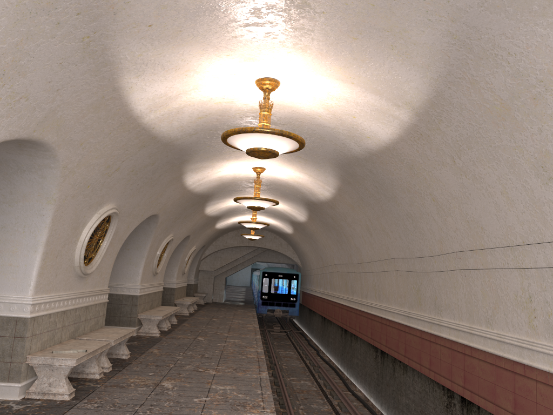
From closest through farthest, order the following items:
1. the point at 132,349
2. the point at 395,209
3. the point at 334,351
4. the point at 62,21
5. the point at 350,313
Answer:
1. the point at 62,21
2. the point at 395,209
3. the point at 132,349
4. the point at 350,313
5. the point at 334,351

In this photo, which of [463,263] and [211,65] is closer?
[211,65]

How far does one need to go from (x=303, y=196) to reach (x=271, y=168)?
7.28 feet

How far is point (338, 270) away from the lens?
49.3 feet

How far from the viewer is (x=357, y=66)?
4942 mm

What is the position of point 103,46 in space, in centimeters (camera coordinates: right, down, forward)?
(-150, -139, 415)

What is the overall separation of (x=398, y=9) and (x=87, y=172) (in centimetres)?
423

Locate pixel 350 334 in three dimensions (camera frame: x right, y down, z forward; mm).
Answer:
(2108, 3595, 13595)

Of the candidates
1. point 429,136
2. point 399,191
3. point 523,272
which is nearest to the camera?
point 523,272

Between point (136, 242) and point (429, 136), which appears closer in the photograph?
point (429, 136)

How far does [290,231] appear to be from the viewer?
66.1 feet

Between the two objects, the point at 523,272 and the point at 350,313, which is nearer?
the point at 523,272

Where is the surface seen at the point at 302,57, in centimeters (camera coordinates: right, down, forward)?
(27, -159, 507)

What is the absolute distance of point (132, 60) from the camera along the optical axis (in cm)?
459

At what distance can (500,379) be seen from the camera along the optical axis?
17.7 feet

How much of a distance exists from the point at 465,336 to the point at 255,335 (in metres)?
7.83

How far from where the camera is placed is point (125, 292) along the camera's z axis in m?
11.8

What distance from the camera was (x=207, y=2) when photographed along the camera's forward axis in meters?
4.05

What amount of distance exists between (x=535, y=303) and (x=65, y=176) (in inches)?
210

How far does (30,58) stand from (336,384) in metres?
10.1

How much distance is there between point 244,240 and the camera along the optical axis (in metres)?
24.7

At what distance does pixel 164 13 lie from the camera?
13.3ft

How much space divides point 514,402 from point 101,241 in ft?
21.0
